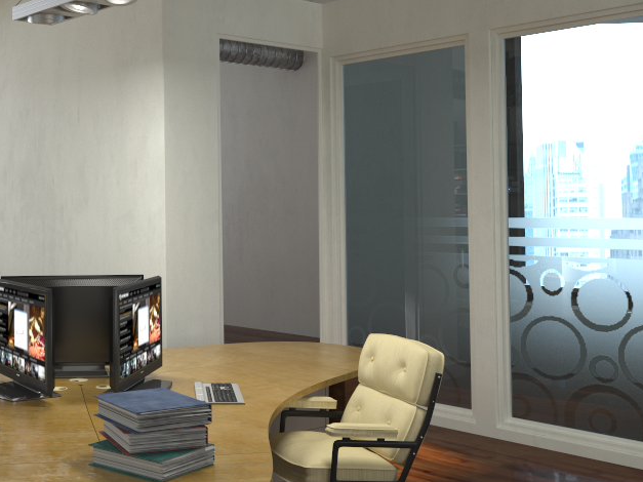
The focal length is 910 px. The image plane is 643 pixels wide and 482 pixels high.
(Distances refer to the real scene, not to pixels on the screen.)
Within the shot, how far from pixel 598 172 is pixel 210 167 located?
105 inches

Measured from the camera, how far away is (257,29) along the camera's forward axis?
731 centimetres

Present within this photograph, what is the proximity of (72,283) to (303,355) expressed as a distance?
1.61m

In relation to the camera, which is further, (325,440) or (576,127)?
(576,127)

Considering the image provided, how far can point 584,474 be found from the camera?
620 cm

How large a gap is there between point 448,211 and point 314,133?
4.81 m

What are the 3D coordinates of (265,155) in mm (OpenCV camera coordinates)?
(-761, -1158, 12415)

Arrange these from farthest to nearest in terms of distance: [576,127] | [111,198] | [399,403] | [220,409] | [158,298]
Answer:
[111,198] > [576,127] > [158,298] > [399,403] > [220,409]

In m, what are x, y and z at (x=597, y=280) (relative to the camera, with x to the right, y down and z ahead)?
(1.78, 0.25, 6.58)

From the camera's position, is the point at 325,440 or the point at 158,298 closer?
the point at 325,440

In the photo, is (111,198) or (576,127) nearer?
(576,127)

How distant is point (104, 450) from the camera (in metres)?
3.24

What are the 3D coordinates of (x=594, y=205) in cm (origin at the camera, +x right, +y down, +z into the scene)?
(177, -25, 657)

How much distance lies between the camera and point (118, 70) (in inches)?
273

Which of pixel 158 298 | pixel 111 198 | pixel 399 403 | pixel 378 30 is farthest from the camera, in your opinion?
pixel 378 30

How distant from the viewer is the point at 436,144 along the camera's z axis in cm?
733

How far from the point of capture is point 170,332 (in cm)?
668

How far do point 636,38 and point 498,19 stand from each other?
0.94m

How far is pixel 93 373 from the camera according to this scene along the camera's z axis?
493cm

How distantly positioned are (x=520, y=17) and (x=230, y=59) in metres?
5.00

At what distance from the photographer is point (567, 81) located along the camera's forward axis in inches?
262

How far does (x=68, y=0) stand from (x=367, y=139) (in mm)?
3285

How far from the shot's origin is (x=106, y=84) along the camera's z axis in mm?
7045
